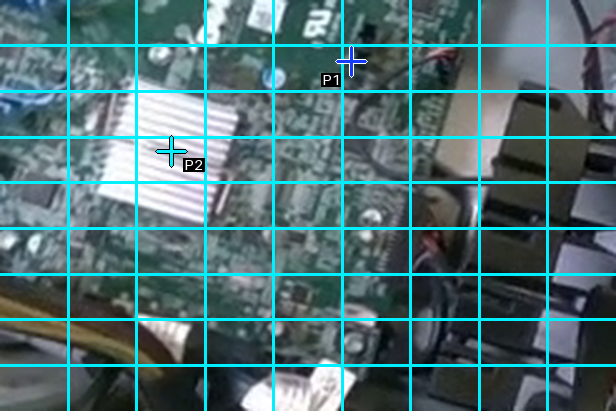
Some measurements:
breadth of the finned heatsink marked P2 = 0.04 metres
